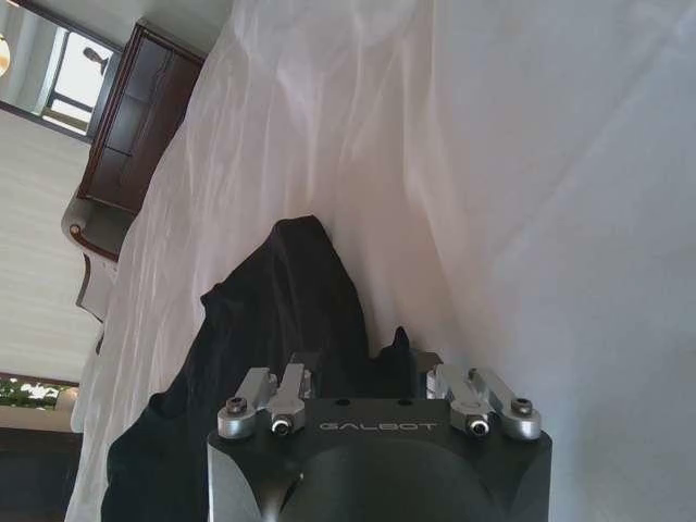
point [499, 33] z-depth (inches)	8.6
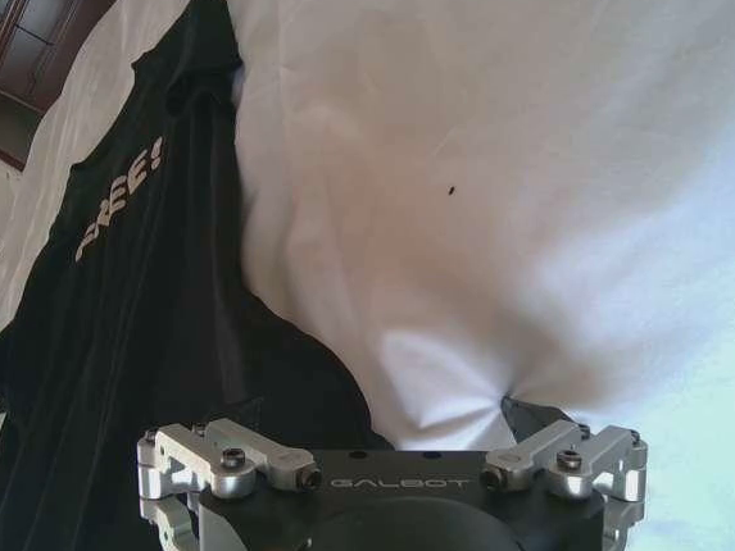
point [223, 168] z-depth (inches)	14.3
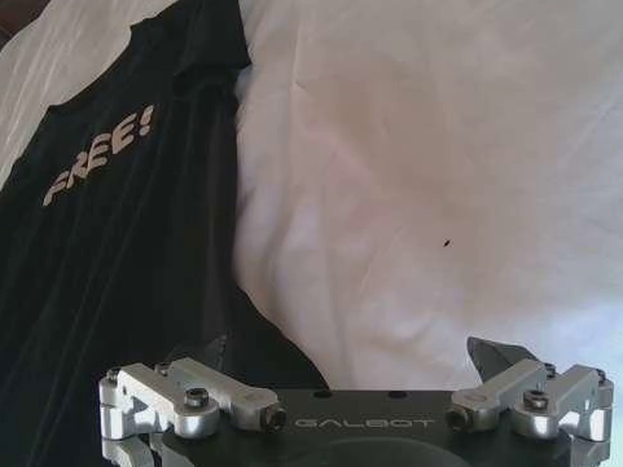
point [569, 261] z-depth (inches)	8.7
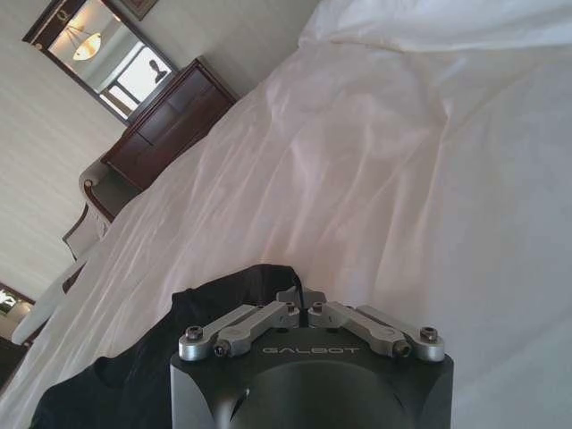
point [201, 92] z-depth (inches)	107.0
